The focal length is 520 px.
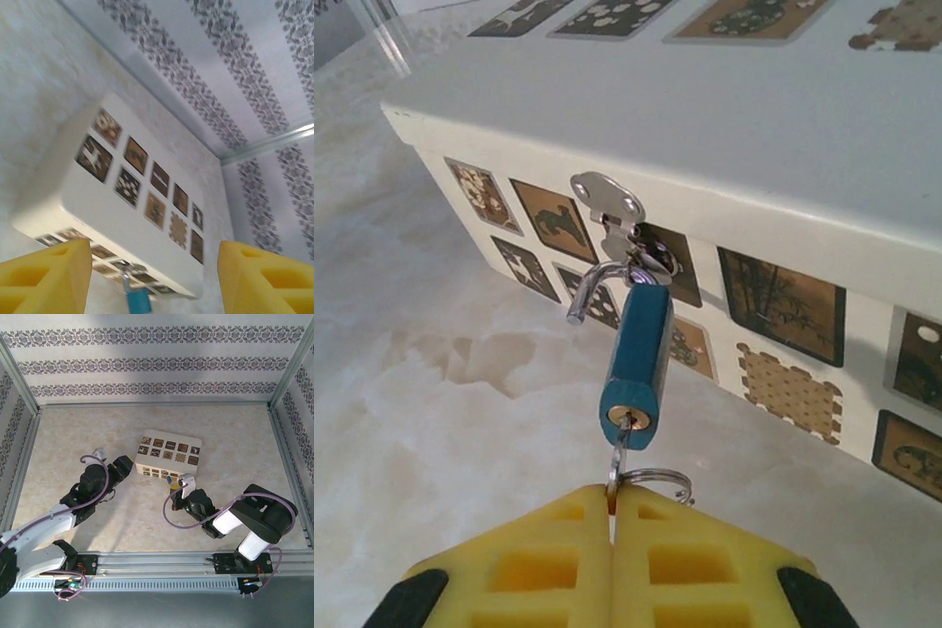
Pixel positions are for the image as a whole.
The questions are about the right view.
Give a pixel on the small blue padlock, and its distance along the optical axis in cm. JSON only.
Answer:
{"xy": [636, 351], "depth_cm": 9.5}

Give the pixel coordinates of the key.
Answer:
(615,466)

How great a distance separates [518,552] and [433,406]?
132 mm

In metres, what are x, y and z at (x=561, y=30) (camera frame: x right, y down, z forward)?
(-0.021, -0.091, 0.164)

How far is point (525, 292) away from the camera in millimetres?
217

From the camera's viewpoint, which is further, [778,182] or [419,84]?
[419,84]

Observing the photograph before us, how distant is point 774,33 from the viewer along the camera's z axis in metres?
0.12

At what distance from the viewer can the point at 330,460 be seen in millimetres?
185

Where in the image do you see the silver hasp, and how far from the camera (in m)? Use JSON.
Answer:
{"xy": [609, 199], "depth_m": 0.115}

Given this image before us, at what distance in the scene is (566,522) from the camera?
0.08 m

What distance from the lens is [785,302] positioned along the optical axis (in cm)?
10.8

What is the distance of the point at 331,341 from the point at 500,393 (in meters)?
0.10

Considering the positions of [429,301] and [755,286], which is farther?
[429,301]

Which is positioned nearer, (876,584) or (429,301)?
(876,584)

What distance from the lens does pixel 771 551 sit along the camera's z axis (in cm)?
6.8

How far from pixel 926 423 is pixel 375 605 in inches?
5.98

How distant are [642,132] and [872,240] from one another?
5.3 centimetres

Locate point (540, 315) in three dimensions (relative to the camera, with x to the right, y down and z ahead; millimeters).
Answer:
(-35, 1, 205)

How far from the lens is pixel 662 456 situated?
151 mm

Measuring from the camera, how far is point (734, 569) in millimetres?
65
